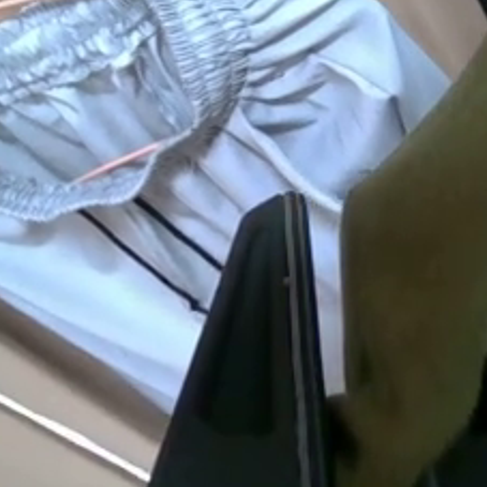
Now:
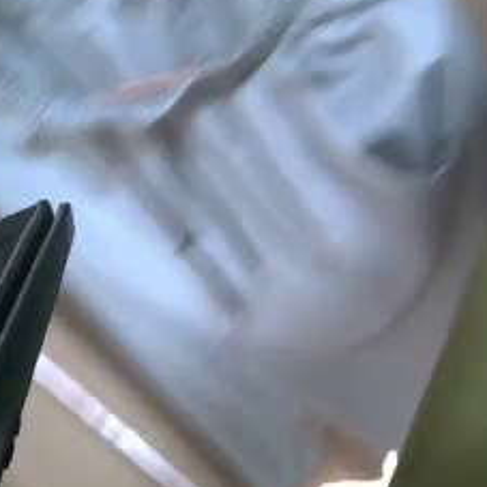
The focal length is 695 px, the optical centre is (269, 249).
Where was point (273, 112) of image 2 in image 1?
[245, 167]
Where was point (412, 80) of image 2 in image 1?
[373, 117]
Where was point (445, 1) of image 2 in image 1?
[392, 30]
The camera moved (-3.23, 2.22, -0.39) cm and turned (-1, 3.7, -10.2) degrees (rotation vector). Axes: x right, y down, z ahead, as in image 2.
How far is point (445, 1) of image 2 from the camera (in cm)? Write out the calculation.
Match in image 1: (392, 30)
Lens distortion: small
Corrected for the turn = (392, 30) rotated by (1, -3.7, 10.2) degrees = (384, 40)
Shift in x = 384 − 445 = -61 px
Pixels from centre = 384 − 269 = 115 px
Depth = (focal length × move right − pixels from centre × move ahead) ÷ shift = (695 × (-3.23) − 115 × (-0.39)) ÷ (-61) = (-2244.85 − (-44.85)) ÷ (-61) = -2200 ÷ (-61) = 36.1 cm
